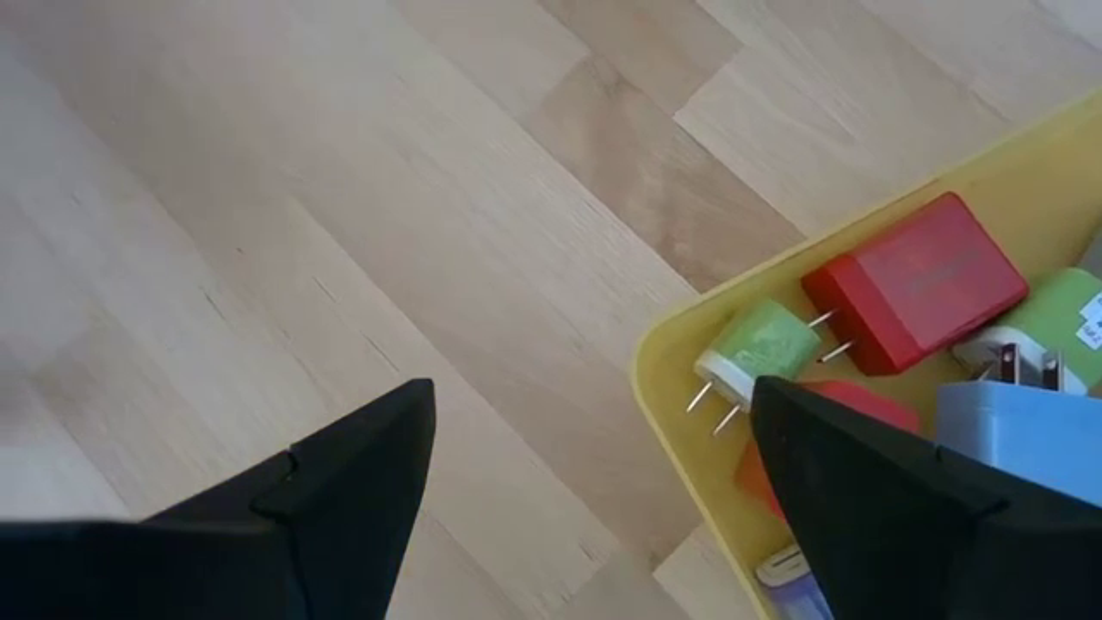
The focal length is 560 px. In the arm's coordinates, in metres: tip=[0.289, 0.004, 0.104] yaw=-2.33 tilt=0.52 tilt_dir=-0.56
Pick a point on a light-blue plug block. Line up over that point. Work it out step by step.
Light-blue plug block: pixel (1027, 429)
Going straight down, the gripper lands at: (609, 401)
Gap right in the picture ≈ 0.122 m
Gap up in the picture ≈ -0.007 m
Picture right, in the arm's axes = (cos(yaw), sin(yaw)) = (cos(-2.33), sin(-2.33)) = (-0.688, -0.725)
Picture up, in the arm's axes = (-sin(yaw), cos(yaw)) = (0.725, -0.688)
Move = gap right × picture right + gap up × picture up = 0.122 × (-0.688, -0.725) + (-0.007) × (0.725, -0.688) = (-0.089, -0.084) m
Target = tip + move = (0.289, 0.004) + (-0.089, -0.084) = (0.200, -0.080) m
Distance to move = √((-0.089)² + (-0.084)²) = 0.122 m
Lined up before moving (within 0.02 m)? 0.122 ≥ 0.02, so no
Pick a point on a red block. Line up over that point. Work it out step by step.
Red block: pixel (913, 290)
Going straight down, the gripper lands at: (609, 401)
Gap right in the picture ≈ 0.106 m
Gap up in the picture ≈ 0.040 m
Picture right, in the arm's axes = (cos(yaw), sin(yaw)) = (cos(-2.33), sin(-2.33)) = (-0.688, -0.725)
Picture up, in the arm's axes = (-sin(yaw), cos(yaw)) = (0.725, -0.688)
Move = gap right × picture right + gap up × picture up = 0.106 × (-0.688, -0.725) + 0.040 × (0.725, -0.688) = (-0.044, -0.104) m
Target = tip + move = (0.289, 0.004) + (-0.044, -0.104) = (0.245, -0.100) m
Distance to move = √((-0.044)² + (-0.104)²) = 0.113 m
Lined up before moving (within 0.02 m)? 0.113 ≥ 0.02, so no
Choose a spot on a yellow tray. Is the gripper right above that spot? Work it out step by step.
Yellow tray: pixel (1027, 186)
Going straight down, the gripper lands at: (609, 401)
Gap right in the picture ≈ 0.169 m
Gap up in the picture ≈ 0.087 m
Picture right, in the arm's axes = (cos(yaw), sin(yaw)) = (cos(-2.33), sin(-2.33)) = (-0.688, -0.725)
Picture up, in the arm's axes = (-sin(yaw), cos(yaw)) = (0.725, -0.688)
Move = gap right × picture right + gap up × picture up = 0.169 × (-0.688, -0.725) + 0.087 × (0.725, -0.688) = (-0.053, -0.182) m
Target = tip + move = (0.289, 0.004) + (-0.053, -0.182) = (0.236, -0.178) m
Distance to move = √((-0.053)² + (-0.182)²) = 0.190 m
Lined up (within 0.02 m)? 0.190 ≥ 0.02, so no
